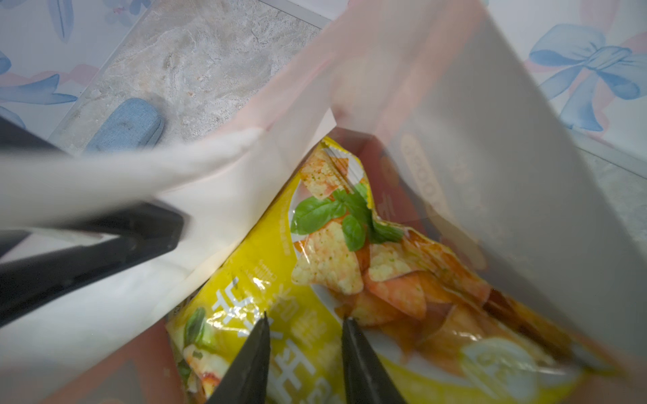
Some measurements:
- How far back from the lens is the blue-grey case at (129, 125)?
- Around 32.1 cm.
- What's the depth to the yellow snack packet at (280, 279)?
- Around 10.7 cm.
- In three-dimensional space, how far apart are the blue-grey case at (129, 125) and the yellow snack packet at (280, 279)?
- Around 34.8 cm.
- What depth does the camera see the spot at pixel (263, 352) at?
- Around 7.9 cm.
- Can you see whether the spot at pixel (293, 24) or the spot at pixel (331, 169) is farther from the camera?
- The spot at pixel (293, 24).
